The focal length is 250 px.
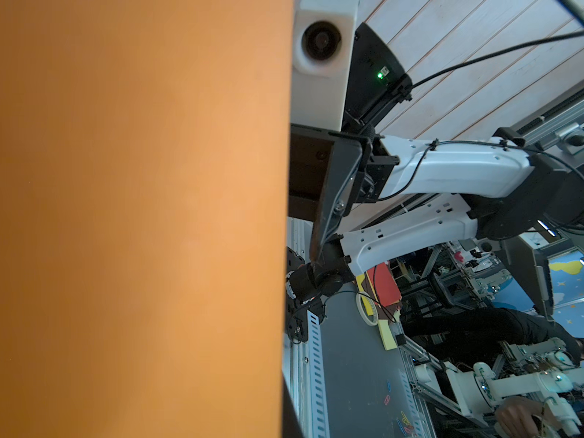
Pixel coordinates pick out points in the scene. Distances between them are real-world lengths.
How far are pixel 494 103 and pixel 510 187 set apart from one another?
362 millimetres

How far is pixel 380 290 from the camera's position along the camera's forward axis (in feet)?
2.725

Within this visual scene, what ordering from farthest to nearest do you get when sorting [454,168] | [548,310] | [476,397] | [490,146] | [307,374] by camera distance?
[476,397], [548,310], [307,374], [490,146], [454,168]

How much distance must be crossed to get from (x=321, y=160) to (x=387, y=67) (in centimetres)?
10.2

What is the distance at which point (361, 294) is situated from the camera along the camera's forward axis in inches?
29.00

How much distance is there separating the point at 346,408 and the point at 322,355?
0.302 feet

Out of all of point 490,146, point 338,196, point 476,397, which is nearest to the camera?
point 338,196

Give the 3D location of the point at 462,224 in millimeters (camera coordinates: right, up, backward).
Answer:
(257, -8, -411)

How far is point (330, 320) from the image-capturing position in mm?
572

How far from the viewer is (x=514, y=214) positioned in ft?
1.248

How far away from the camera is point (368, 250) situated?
1.473ft

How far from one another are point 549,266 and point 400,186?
1.824ft

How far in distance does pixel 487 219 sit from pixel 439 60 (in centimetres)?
34.8

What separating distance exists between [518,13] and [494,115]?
0.590 ft

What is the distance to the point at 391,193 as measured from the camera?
32.0 centimetres

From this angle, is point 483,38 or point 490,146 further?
point 483,38

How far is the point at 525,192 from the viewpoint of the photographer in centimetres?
35.7

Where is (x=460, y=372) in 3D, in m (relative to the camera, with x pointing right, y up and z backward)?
(0.557, -0.483, -0.886)

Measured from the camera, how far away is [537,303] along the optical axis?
0.641 meters

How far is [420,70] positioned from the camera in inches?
22.40

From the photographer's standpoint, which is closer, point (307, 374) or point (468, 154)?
point (468, 154)

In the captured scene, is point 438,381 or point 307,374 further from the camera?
point 438,381

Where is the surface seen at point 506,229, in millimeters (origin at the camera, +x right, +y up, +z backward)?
(312, -15, -403)
